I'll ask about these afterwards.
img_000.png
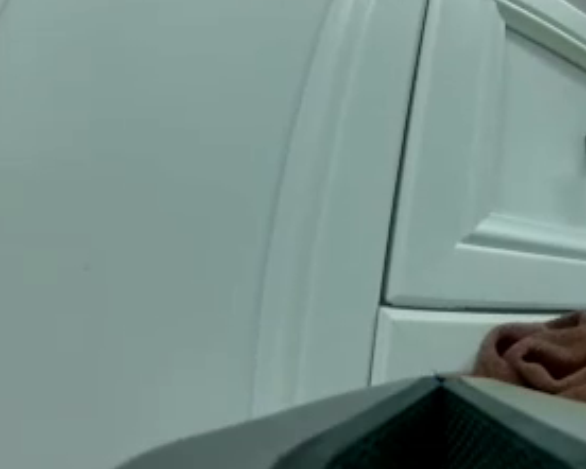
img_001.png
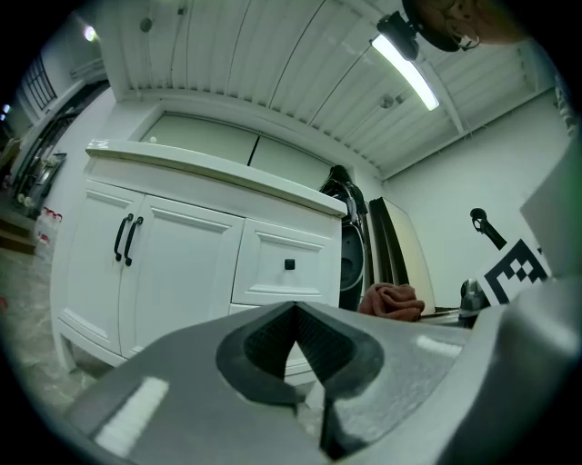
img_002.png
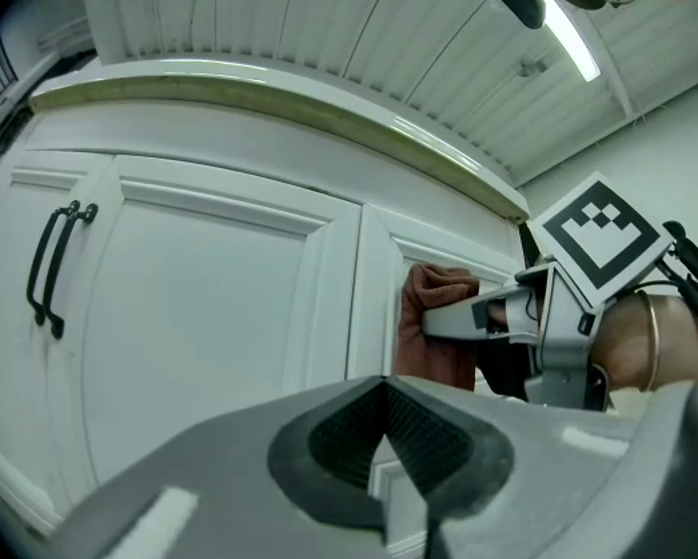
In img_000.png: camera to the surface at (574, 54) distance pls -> 13.9 centimetres
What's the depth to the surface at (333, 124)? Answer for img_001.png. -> 190.2 centimetres
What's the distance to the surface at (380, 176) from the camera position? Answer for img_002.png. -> 23.2 centimetres
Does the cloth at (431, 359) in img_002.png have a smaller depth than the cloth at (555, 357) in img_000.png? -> No
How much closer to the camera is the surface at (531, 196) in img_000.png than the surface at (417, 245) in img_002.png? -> 7.2 centimetres
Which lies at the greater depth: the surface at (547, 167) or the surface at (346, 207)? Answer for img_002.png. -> The surface at (547, 167)
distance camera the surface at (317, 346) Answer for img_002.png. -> 16.6 centimetres
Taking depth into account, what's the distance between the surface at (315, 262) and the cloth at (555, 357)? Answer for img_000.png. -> 11.6 centimetres
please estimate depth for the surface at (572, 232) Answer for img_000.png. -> 14.1 centimetres
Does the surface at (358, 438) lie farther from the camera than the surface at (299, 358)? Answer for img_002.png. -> No
